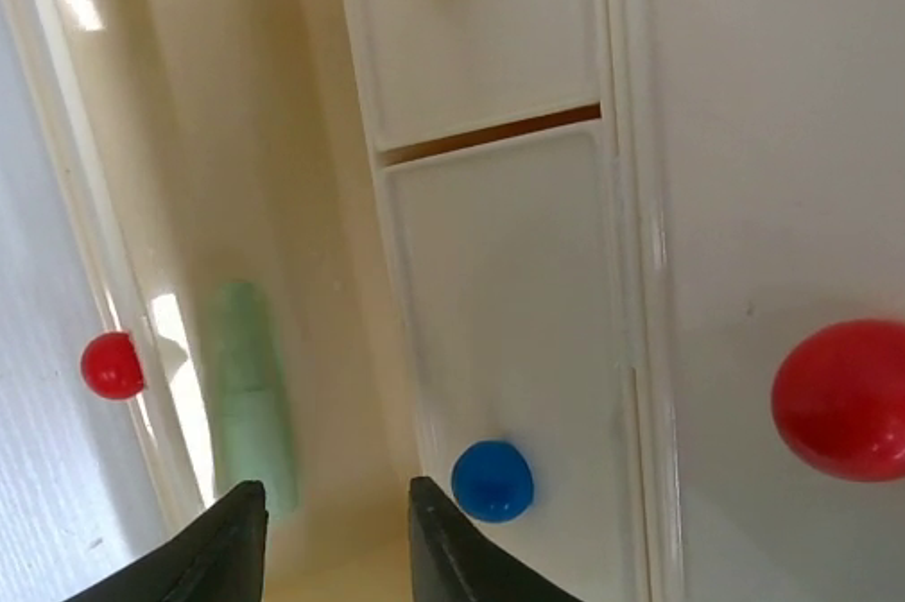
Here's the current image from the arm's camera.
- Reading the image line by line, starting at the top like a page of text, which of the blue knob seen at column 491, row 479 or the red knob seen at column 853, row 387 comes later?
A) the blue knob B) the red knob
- A) the blue knob
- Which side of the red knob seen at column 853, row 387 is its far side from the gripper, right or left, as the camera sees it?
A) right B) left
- A) right
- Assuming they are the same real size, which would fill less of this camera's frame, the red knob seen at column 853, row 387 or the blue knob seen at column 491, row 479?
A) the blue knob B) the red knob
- A) the blue knob
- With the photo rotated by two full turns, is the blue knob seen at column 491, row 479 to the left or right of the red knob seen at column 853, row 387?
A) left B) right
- A) left
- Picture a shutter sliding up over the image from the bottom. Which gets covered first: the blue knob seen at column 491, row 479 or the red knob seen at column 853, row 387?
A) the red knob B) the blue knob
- B) the blue knob
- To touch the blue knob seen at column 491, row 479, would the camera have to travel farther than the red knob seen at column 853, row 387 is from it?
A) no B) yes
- B) yes
